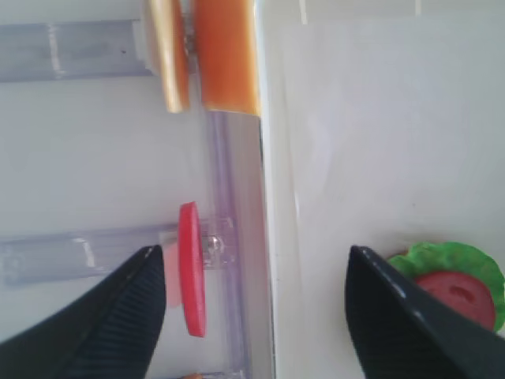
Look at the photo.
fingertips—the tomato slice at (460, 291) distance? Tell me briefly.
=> The tomato slice at (460, 291) sits 22.7 cm from the gripper's fingertips.
